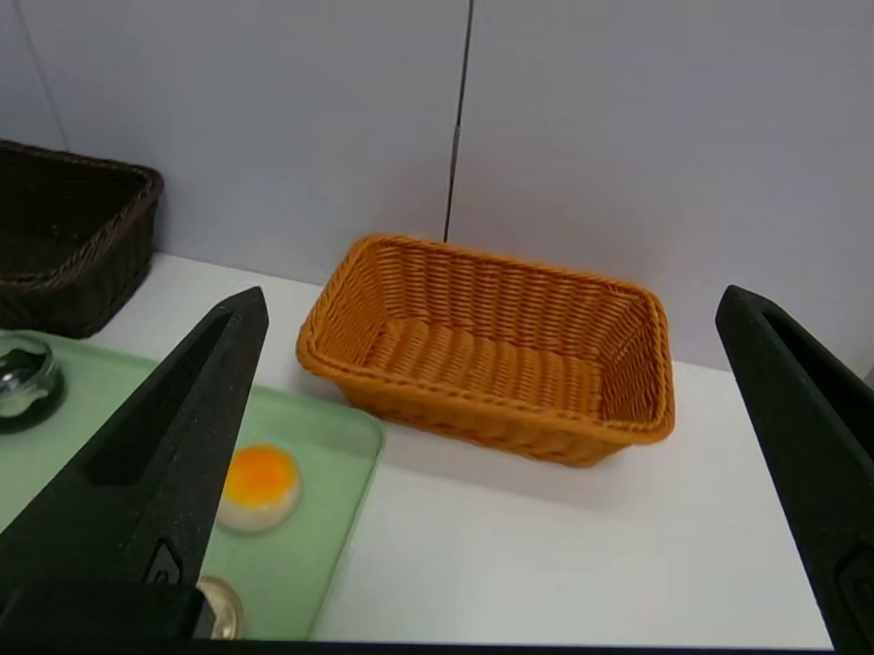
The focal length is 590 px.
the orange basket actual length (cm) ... 28.8
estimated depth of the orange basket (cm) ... 57.7
